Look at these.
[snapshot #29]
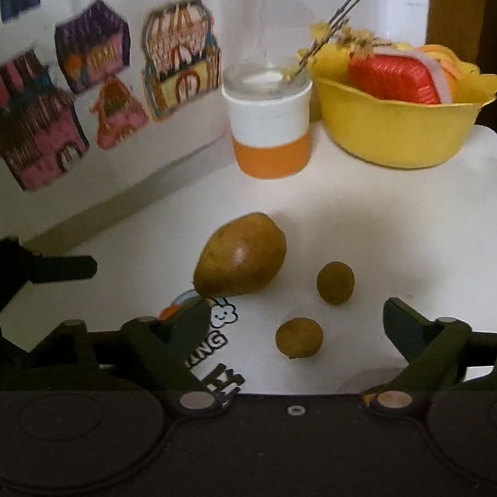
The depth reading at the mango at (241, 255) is 8.6 in.
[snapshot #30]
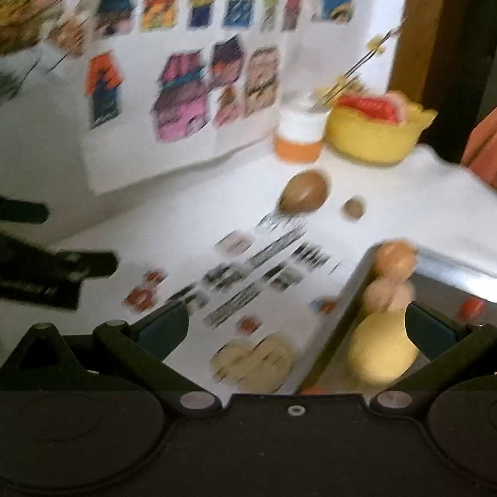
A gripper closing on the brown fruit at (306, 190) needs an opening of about 2.8 in.
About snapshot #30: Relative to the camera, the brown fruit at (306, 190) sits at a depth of 16.5 in.
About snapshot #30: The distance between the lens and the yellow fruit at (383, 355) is 9.2 in.
